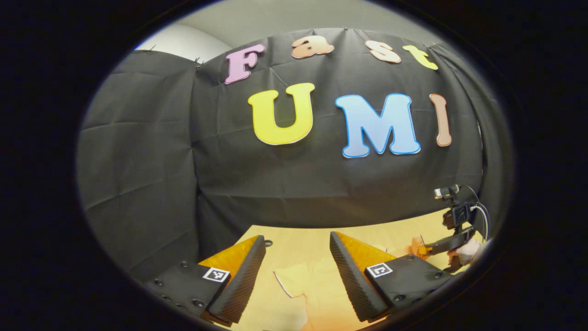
From the camera's viewpoint, the closer of point (210, 147) and point (400, 169) is point (400, 169).
Taking depth into account, point (245, 195) and point (210, 147) are 467 mm apart.
Seen from the camera, point (328, 150) lies at a depth of 688 mm.
Weighing point (195, 98) against point (245, 108) for camera distance, the nearer is point (245, 108).
The distance between the lens and point (245, 195) is 817 mm.
Point (179, 193) sits 763 mm from the camera.
The distance separating point (328, 150) and point (245, 108) is roughly 609 mm.
